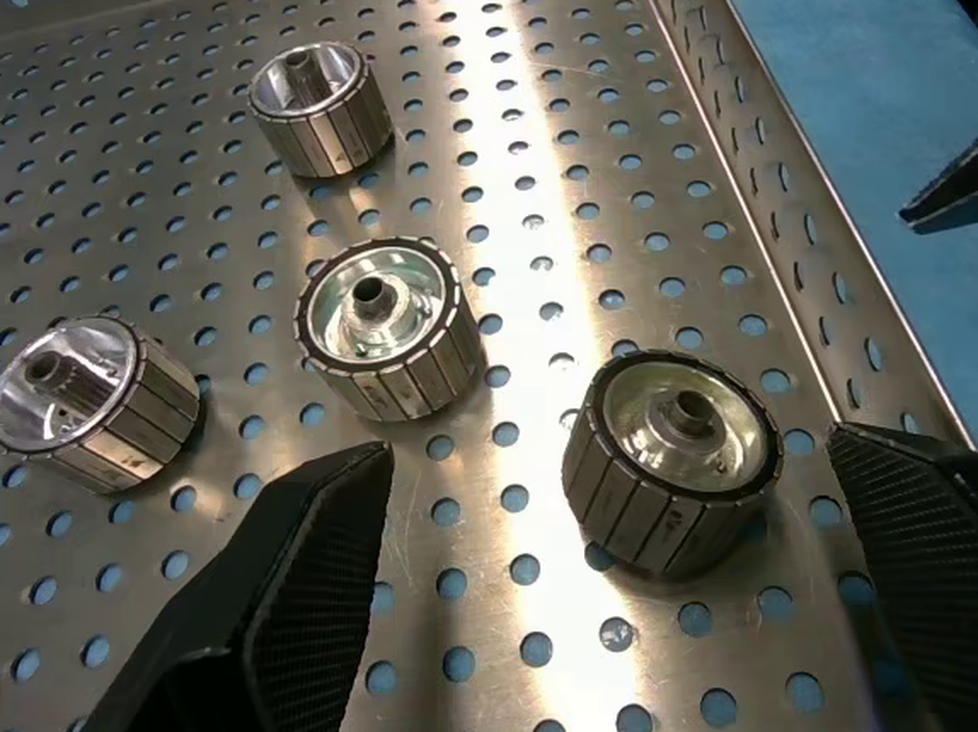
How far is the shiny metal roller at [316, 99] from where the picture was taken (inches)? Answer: 7.5 inches.
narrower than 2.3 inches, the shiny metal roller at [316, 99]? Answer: Yes.
